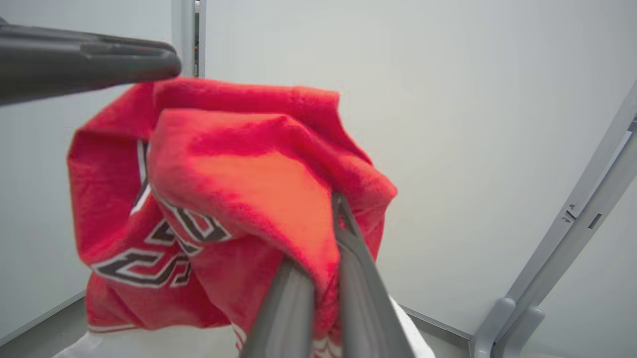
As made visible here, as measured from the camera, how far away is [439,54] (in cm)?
49.4

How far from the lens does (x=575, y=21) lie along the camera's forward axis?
0.398 meters

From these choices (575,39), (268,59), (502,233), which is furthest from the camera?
(268,59)

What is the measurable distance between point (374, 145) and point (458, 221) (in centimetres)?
26.8

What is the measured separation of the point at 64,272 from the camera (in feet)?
1.704

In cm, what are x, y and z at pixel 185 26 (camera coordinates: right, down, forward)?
(-33.3, -38.4, 60.5)

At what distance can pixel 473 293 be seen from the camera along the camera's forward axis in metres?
0.610

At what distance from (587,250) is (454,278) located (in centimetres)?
28.0

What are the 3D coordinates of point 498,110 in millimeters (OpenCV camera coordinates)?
(367, -137, 485)

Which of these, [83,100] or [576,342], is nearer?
[83,100]

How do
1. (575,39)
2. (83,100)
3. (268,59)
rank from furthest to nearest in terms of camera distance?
(268,59)
(83,100)
(575,39)

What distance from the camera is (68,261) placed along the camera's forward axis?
52.3 cm

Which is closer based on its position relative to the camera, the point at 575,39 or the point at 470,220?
the point at 575,39

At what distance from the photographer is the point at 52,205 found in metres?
0.463

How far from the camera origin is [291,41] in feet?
1.961

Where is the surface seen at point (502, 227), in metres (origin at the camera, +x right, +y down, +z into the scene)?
(0.419, 0.114, 0.544)

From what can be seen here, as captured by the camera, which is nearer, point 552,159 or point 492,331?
point 552,159

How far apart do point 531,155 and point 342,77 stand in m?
0.435

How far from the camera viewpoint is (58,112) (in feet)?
1.410

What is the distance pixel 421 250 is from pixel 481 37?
49.5 cm

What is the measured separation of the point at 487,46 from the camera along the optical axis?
0.460 m

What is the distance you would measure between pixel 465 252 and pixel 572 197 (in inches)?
9.54

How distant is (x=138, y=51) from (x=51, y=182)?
1.755ft
